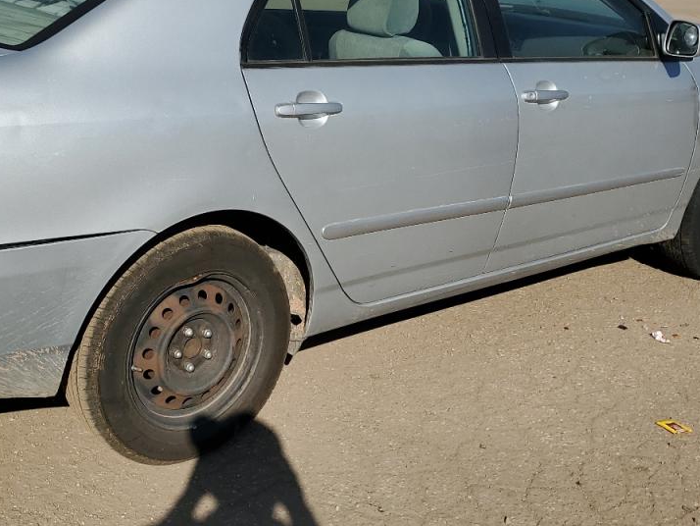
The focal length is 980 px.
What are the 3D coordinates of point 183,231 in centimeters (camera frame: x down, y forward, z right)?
(-9, 285, -49)

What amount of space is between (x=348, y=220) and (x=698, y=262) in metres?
2.31

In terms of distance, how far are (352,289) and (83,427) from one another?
1.00m

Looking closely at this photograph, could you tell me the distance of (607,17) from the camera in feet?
13.8

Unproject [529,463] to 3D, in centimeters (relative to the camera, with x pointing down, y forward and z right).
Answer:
(64, 331, 57)

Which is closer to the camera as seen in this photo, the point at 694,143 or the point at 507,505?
the point at 507,505

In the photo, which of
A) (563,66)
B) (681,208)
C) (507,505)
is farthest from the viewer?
(681,208)

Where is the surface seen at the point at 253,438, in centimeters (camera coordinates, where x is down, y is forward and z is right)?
(58, 331, -32)

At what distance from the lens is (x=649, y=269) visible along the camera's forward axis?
514 cm

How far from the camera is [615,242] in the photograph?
438 centimetres

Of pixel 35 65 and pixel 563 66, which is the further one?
pixel 563 66

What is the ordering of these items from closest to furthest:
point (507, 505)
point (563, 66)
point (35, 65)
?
point (35, 65), point (507, 505), point (563, 66)

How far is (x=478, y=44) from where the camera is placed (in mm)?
3604

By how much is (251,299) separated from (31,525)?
919 mm

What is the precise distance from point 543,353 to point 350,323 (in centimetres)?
101

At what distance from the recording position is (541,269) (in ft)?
13.6

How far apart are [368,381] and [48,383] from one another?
4.43ft

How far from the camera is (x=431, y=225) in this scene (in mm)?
3492

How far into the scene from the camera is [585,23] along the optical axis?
13.9 feet

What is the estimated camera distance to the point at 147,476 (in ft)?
10.0

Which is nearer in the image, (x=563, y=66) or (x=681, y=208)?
(x=563, y=66)

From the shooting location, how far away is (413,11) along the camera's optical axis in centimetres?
355

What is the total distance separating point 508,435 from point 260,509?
97 cm
